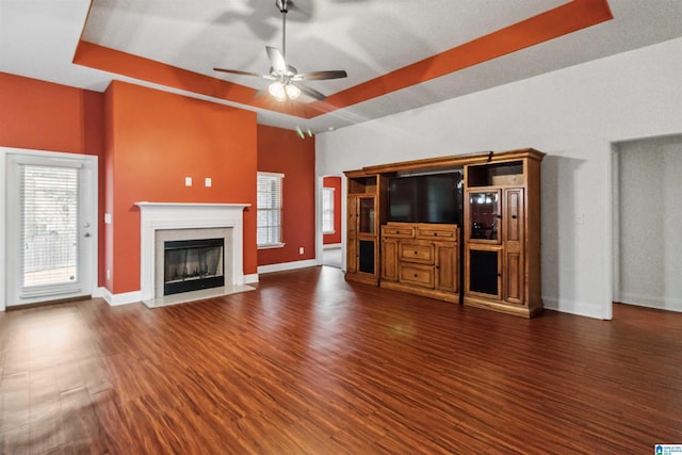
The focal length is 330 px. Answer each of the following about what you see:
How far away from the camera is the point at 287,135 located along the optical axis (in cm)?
729

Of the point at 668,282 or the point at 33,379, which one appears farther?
the point at 668,282

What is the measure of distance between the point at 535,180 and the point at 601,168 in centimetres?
69

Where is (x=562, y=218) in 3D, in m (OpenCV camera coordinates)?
(2.84, -0.11, 4.26)

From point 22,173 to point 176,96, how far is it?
2217mm

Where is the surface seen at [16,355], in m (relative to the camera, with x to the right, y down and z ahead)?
(-2.87, 1.13, 2.93)

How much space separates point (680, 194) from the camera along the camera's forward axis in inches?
165

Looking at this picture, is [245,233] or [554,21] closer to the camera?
[554,21]

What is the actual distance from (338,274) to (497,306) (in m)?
3.28

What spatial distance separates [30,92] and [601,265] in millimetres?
7579

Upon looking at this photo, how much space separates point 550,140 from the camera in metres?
4.31

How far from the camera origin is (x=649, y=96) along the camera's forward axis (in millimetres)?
3600

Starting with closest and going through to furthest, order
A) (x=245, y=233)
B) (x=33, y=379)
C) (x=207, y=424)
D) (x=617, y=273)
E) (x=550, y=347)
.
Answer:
(x=207, y=424) < (x=33, y=379) < (x=550, y=347) < (x=617, y=273) < (x=245, y=233)

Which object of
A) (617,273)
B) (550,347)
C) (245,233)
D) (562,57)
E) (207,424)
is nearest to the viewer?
(207,424)

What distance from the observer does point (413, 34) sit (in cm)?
381

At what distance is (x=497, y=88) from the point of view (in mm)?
4766

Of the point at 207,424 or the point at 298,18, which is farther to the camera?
the point at 298,18

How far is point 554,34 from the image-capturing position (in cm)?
340

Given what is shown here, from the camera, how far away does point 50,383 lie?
2461 mm

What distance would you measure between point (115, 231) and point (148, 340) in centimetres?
202

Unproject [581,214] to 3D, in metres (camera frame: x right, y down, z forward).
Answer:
(2.97, -0.16, 4.11)

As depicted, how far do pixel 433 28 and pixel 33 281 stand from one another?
601 cm

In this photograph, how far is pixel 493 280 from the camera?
4.30 metres
